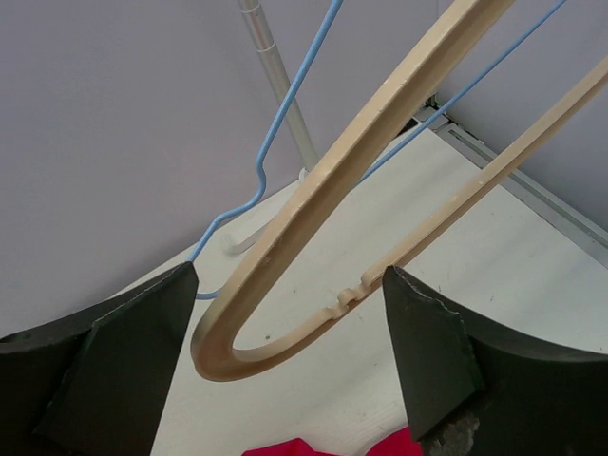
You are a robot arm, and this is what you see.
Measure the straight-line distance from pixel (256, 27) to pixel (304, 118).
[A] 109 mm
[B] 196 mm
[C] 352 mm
B

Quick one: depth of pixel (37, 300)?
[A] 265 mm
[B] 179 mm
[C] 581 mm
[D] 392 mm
C

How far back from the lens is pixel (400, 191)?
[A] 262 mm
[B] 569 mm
B

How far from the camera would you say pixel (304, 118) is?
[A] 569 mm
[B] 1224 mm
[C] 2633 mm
A

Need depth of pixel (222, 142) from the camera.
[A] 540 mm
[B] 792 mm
A

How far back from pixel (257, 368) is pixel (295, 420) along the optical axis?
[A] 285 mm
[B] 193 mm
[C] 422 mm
A

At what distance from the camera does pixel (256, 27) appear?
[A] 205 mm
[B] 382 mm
B

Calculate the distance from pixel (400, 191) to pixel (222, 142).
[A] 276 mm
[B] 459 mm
A

